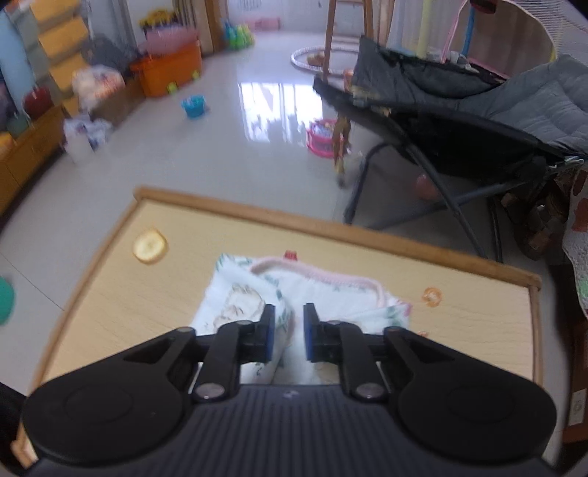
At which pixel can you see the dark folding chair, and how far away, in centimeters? column 441, row 110, 39.5cm
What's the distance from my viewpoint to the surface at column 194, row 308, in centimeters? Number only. 22.5
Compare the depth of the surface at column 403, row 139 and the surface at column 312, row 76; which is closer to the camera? surface at column 403, row 139
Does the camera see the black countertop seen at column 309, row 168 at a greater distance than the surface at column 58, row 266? not in the image
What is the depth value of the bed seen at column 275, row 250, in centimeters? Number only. not in the image
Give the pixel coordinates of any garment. column 331, row 294
